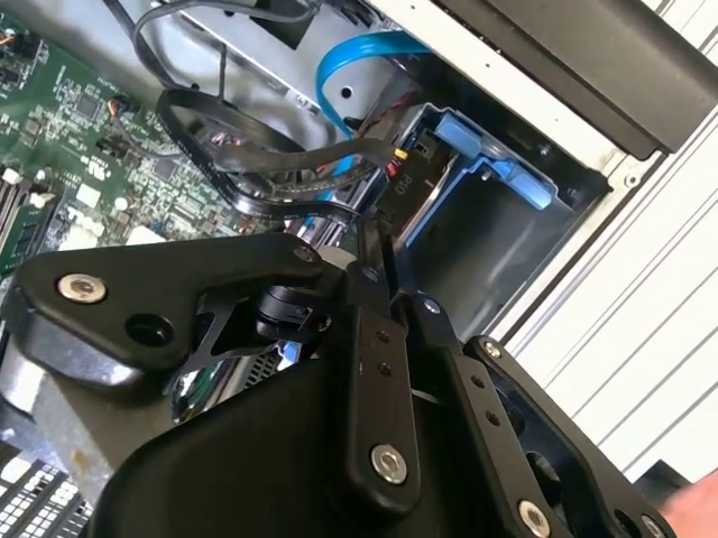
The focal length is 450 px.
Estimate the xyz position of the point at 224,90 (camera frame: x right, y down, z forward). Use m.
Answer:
(-0.085, -0.114, 0.285)

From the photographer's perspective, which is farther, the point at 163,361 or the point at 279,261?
the point at 279,261

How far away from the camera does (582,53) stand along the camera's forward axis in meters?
0.133

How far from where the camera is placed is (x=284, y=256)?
0.111 metres

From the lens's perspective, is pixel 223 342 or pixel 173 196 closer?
pixel 223 342

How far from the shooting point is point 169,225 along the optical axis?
0.306 meters

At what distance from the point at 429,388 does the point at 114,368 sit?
65 millimetres

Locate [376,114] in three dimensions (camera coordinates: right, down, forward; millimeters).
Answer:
(9, -69, 201)

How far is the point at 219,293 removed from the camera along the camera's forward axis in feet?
0.303

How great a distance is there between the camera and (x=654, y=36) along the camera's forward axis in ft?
0.446

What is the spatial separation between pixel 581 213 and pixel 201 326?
5.17 inches

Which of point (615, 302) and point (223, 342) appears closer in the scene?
point (223, 342)

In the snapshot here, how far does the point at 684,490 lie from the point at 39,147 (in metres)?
0.730

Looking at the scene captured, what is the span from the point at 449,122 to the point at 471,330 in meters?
0.083

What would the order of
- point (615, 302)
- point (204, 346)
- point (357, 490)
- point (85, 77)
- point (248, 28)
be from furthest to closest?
point (615, 302) > point (85, 77) > point (248, 28) > point (204, 346) > point (357, 490)

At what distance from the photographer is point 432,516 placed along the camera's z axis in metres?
0.069

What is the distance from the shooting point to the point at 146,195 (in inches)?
11.82

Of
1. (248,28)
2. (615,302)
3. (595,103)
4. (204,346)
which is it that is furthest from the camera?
(615,302)

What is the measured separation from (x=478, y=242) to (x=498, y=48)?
111mm

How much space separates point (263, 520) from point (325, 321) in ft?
0.200

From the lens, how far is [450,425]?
0.088 m

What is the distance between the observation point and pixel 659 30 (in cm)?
13.7

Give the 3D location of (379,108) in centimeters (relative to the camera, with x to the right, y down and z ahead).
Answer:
(1.0, -7.2, 20.0)
